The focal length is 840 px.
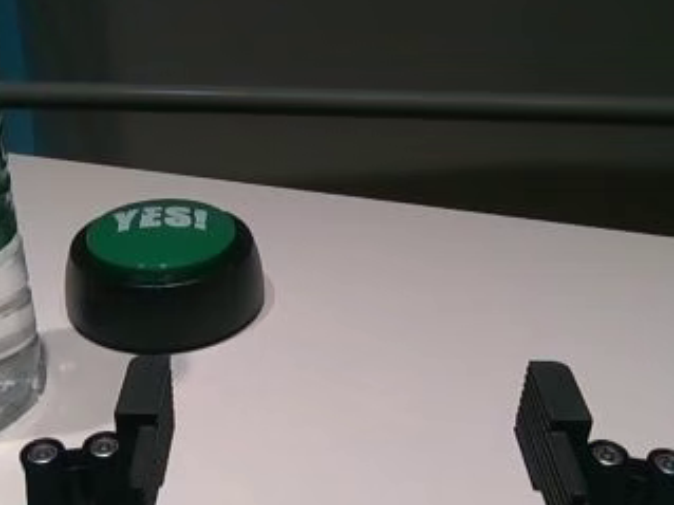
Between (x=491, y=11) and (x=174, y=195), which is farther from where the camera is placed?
(x=491, y=11)

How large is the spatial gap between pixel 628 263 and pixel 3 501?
0.977 feet

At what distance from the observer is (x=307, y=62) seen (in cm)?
92.1

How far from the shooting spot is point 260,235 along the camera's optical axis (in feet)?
1.391

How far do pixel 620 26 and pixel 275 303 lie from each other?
0.632 metres

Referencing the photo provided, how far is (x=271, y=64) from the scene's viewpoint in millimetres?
928

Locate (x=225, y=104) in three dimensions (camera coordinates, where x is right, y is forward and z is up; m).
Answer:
(-0.104, 0.768, 0.136)

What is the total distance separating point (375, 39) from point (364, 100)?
0.154 meters

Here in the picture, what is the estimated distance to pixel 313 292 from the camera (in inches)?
14.87

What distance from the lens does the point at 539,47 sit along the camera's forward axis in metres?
0.883

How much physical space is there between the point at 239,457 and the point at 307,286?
11.6cm

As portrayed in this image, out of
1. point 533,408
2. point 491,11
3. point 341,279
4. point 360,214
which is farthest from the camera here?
point 491,11

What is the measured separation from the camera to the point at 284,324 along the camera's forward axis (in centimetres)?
35.4

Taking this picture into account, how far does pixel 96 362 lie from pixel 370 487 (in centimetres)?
12.5

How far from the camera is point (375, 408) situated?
1.011ft

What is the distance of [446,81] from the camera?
0.914 m

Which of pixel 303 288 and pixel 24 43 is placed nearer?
pixel 303 288

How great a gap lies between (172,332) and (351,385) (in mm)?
74

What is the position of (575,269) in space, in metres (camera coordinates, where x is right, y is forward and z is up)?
(0.113, 0.402, -0.008)

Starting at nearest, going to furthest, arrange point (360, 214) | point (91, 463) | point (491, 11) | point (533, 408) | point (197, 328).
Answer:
point (91, 463)
point (533, 408)
point (197, 328)
point (360, 214)
point (491, 11)

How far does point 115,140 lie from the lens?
1001 mm

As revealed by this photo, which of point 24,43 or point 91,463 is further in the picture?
point 24,43

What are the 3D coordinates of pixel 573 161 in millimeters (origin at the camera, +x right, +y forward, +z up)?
(260, 937, 100)
